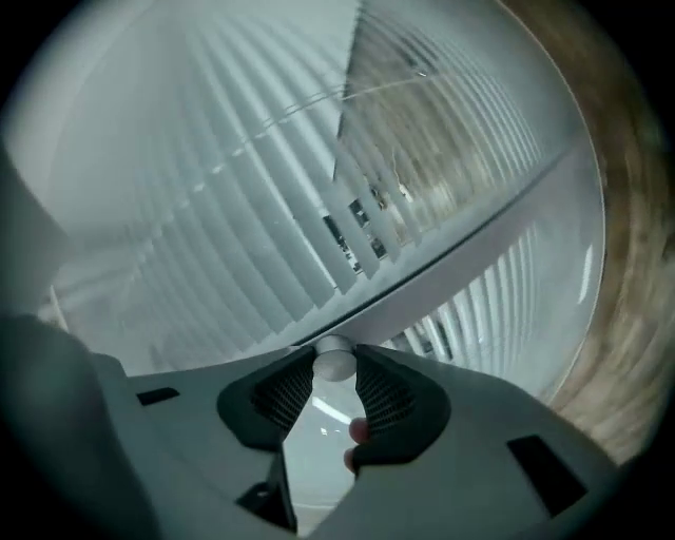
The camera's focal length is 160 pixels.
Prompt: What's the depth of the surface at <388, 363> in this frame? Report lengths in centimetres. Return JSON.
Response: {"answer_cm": 7.1}

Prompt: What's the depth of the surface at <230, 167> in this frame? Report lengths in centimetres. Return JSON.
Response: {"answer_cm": 9.7}

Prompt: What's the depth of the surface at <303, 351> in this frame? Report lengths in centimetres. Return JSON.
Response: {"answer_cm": 9.4}

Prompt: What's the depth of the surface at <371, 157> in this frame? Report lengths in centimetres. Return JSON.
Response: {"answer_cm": 10.1}

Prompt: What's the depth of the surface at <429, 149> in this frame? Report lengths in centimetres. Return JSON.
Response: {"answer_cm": 9.9}

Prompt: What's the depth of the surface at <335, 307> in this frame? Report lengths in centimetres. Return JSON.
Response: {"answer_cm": 12.9}

